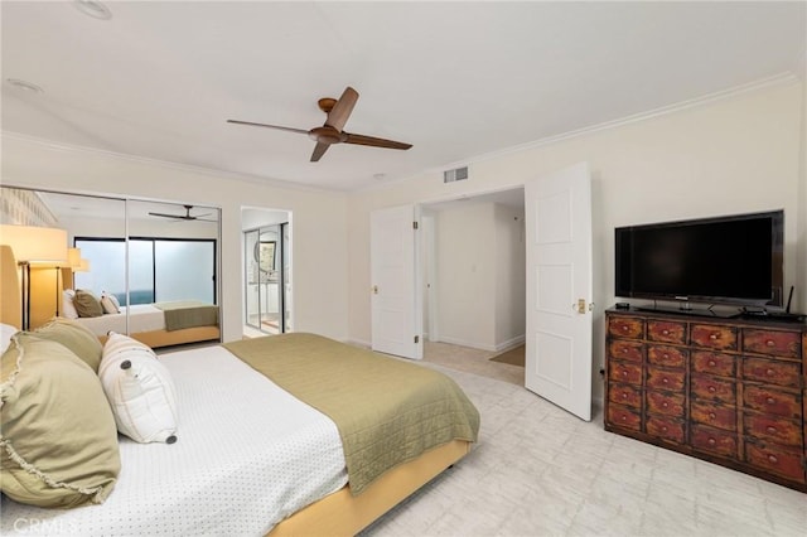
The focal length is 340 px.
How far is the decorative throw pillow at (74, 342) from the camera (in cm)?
167.1
